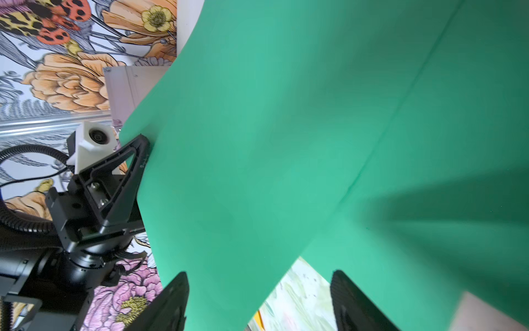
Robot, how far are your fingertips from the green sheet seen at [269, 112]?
0.099 metres from the fingertips.
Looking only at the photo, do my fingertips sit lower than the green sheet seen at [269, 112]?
Yes.
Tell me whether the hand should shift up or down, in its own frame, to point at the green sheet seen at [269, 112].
Go up.
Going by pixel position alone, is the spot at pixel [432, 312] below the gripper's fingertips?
Yes.
